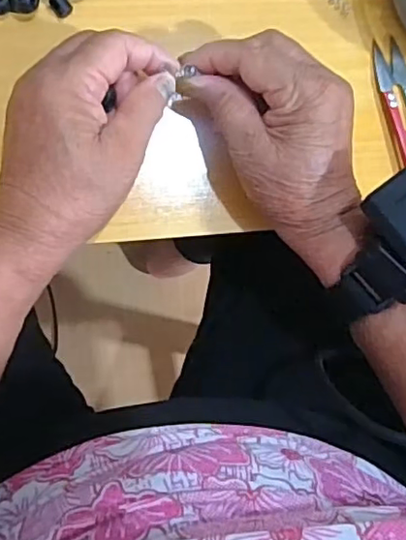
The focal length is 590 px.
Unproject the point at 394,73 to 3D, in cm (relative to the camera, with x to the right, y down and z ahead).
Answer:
(12.5, -13.0, 37.7)

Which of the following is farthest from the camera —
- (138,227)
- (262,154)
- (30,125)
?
(138,227)

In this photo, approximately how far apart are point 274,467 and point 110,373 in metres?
0.582

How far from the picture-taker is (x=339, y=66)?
373 mm

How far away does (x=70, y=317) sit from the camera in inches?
31.89

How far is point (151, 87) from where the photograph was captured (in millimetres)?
305

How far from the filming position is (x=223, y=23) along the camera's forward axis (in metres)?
0.356

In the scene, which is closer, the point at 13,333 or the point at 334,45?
the point at 13,333

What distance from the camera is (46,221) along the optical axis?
0.908 ft

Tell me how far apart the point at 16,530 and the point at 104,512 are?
0.049 meters

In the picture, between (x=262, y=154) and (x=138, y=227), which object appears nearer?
(x=262, y=154)

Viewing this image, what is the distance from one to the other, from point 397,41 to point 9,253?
28.2 cm

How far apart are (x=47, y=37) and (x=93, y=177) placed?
119 millimetres

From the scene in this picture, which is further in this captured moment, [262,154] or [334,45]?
[334,45]

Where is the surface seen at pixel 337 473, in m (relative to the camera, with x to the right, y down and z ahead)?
(0.065, 0.098, 0.300)

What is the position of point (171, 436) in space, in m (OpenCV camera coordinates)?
(-0.017, 0.085, 0.315)

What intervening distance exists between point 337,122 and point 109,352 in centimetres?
60.8

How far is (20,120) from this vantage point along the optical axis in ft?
0.927

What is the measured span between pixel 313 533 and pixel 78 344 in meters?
0.635

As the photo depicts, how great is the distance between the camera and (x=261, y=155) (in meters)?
0.308

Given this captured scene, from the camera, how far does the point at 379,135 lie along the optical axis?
0.381 metres

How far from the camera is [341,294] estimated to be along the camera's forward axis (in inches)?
14.30

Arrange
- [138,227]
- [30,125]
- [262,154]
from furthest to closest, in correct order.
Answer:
[138,227] → [262,154] → [30,125]
